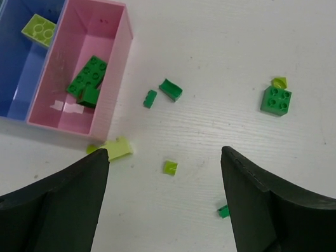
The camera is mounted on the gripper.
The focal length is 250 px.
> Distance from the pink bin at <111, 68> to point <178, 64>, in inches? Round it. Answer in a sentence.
The 3D distance between point <178, 64> and the pink bin at <111, 68> comes to 4 in.
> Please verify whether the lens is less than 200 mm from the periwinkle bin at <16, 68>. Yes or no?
No.
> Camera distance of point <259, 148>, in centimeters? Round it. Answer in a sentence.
Point <259, 148> sits 34 cm from the camera.
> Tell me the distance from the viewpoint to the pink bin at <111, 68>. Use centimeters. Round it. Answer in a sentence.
The pink bin at <111, 68> appears at a camera distance of 30 cm.
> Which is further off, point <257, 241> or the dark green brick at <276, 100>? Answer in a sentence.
In terms of distance to the camera, between point <257, 241> and the dark green brick at <276, 100> the larger belongs to the dark green brick at <276, 100>.
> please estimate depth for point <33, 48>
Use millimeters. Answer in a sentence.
Relative to the camera, point <33, 48> sits at a depth of 370 mm.
